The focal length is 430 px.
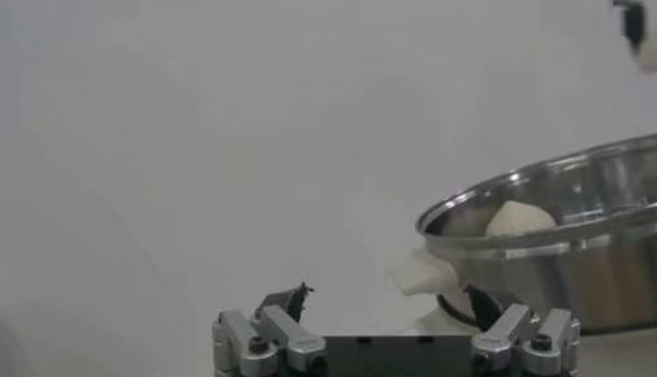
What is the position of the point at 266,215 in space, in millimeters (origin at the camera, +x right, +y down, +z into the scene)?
(-89, 39, 630)

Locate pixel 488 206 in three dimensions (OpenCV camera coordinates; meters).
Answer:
(0.178, 0.019, 0.461)

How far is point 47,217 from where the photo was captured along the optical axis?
61.4 centimetres

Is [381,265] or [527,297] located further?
[381,265]

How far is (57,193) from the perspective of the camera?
2.006 feet

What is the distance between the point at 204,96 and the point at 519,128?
1.547ft

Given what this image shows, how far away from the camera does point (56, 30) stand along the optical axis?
593mm

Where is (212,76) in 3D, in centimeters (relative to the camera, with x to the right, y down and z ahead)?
(-15.8, -15.5, 60.9)

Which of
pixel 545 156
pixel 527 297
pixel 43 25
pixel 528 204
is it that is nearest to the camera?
pixel 527 297

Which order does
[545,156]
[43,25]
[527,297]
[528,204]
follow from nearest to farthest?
[527,297] → [528,204] → [43,25] → [545,156]

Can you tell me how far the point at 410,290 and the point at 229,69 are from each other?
0.425 metres

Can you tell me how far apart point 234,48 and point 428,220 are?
0.372 m

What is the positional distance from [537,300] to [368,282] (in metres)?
0.398

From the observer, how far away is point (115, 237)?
2.037 ft

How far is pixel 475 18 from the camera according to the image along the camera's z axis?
2.052ft

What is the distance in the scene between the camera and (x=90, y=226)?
2.028ft

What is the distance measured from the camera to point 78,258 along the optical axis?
62.2 centimetres

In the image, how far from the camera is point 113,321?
0.633 metres

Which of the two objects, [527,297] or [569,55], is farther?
[569,55]

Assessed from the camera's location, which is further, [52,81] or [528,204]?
[52,81]

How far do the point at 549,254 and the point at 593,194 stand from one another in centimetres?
24.4

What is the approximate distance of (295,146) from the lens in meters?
0.624

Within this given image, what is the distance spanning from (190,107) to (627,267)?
54.7 cm
